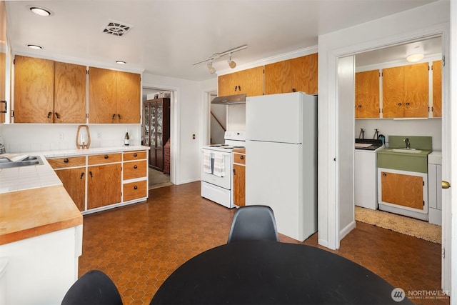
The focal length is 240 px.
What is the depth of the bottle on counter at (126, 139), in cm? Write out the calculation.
Opposite edges: (127, 131), (127, 146)
Actual size: about 26.8 cm
Size in pixels = 146 - 131 = 15 px
Depth = focal length * actual size / size in pixels = 240 * 26.8 / 15 = 428.8 cm
